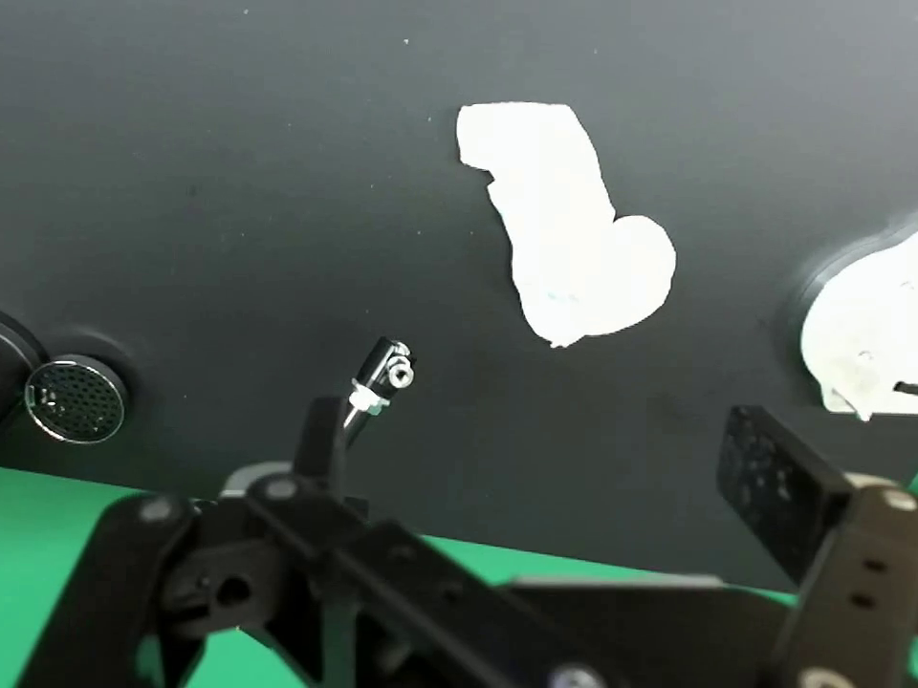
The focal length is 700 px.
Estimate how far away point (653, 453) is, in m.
0.718
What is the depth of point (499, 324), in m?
0.647
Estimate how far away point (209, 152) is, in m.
0.572
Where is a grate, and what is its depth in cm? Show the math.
Position in the image: (76, 397)
Edge pixels: (24, 395), (124, 404)
Apparent span = sqrt((124 - 24)**2 + (404 - 395)**2) = 100 px
Physical span ~ 9.0 cm
Depth = focal length * physical span / apparent span = 700 * 9.0 / 100 = 63.0 cm
